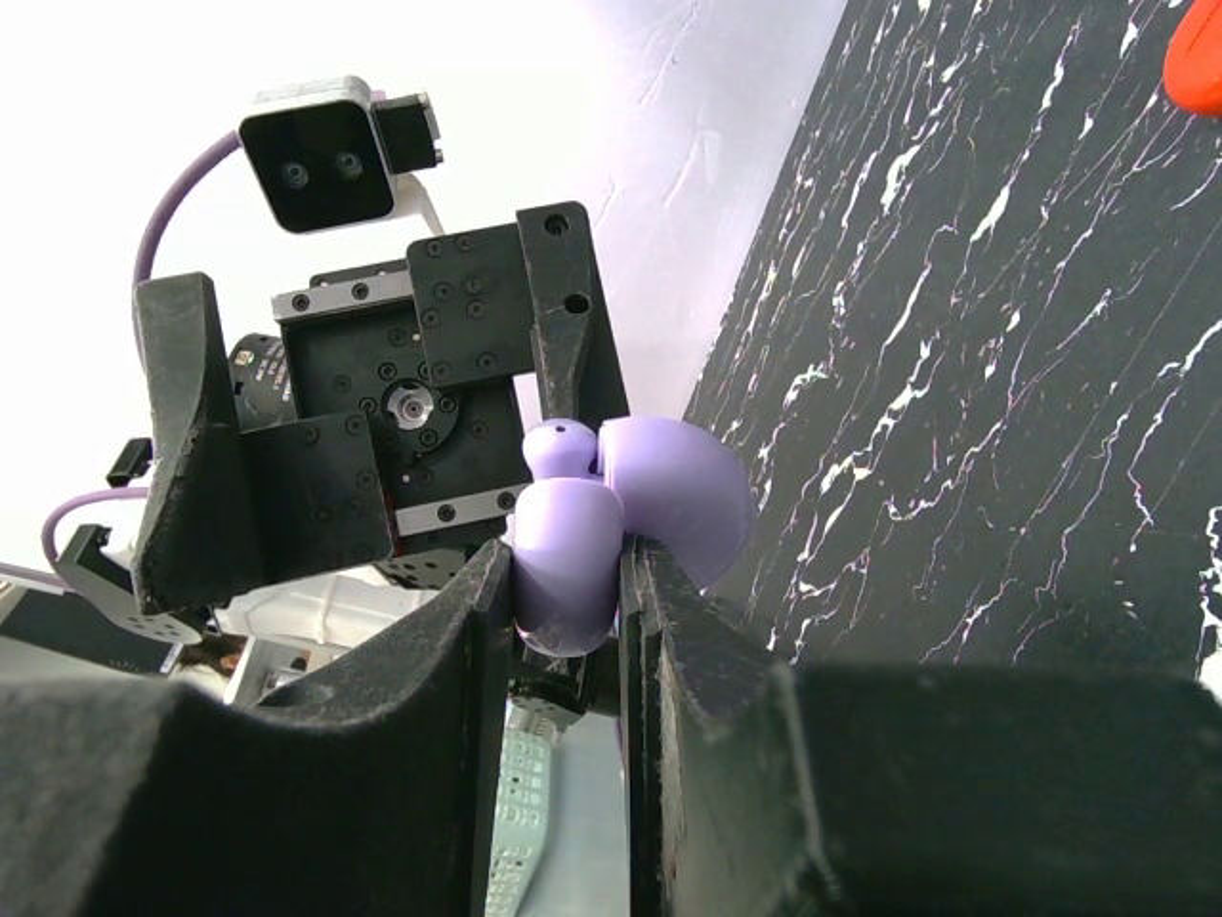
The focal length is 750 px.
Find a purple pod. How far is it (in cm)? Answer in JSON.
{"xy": [566, 516], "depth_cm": 12.9}
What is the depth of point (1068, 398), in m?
0.274
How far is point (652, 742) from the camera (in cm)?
8.9
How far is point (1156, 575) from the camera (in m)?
0.221
